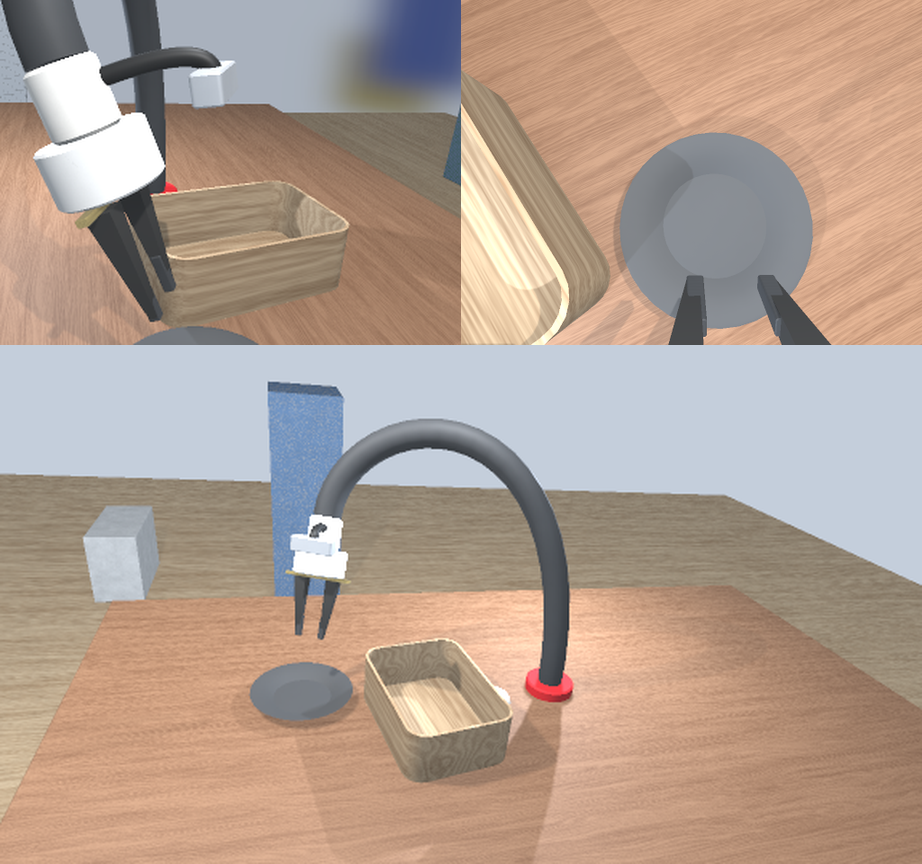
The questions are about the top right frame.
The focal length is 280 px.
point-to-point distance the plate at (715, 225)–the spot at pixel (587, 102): 0.181 m
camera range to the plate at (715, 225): 0.260 m
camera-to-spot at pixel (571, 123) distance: 0.285 m
